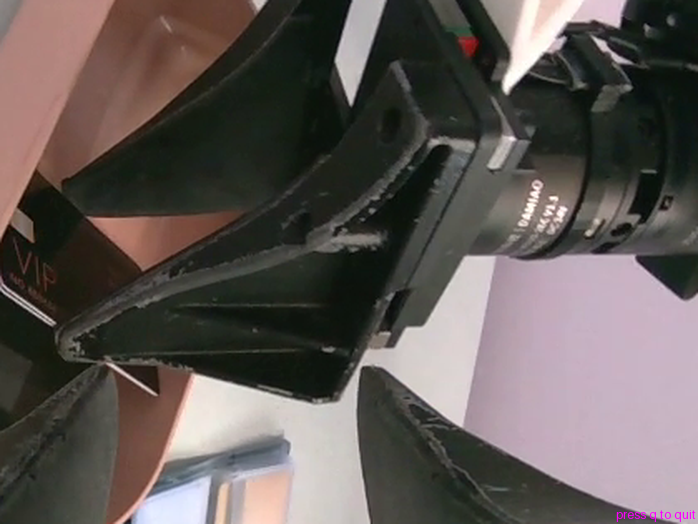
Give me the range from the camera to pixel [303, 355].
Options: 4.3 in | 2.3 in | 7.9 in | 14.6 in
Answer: 7.9 in
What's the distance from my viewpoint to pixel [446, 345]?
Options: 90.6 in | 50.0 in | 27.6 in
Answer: 27.6 in
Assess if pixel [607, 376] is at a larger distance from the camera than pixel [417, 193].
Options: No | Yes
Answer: Yes
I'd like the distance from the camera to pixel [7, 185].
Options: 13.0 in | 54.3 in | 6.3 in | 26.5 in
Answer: 6.3 in
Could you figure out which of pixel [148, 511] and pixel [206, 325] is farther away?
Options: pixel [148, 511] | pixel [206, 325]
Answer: pixel [148, 511]
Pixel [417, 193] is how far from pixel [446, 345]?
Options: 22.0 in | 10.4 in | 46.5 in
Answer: 22.0 in
